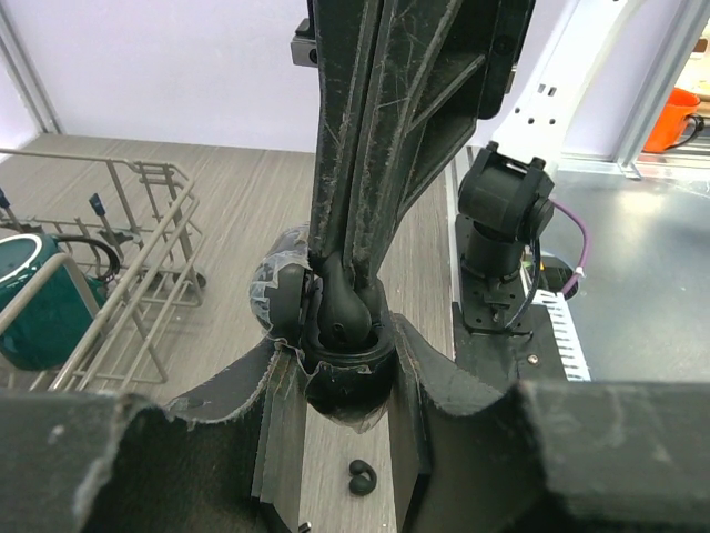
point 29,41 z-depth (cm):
70.4
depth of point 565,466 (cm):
3.1
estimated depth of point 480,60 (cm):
12.8
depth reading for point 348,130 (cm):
10.1
